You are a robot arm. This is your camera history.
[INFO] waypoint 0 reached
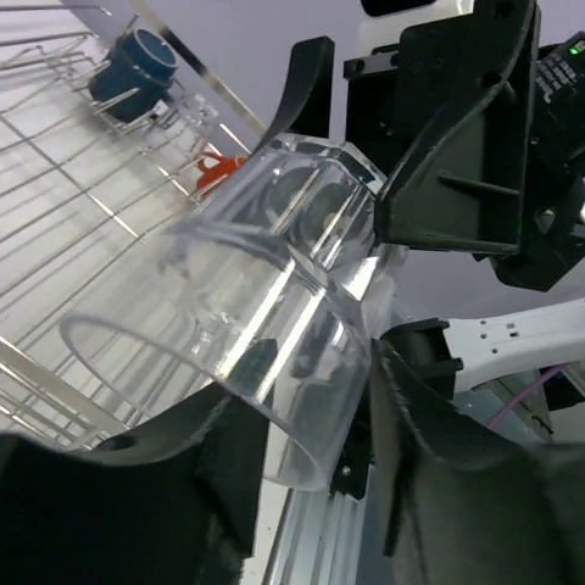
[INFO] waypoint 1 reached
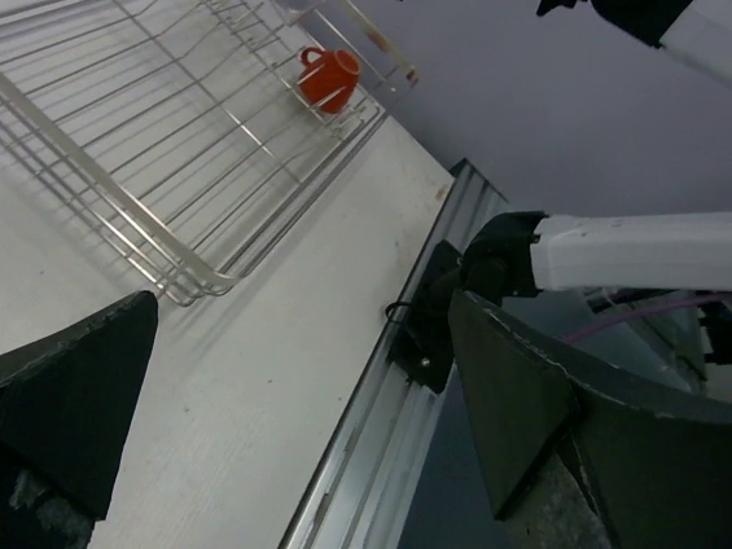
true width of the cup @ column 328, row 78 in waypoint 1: 68 mm.
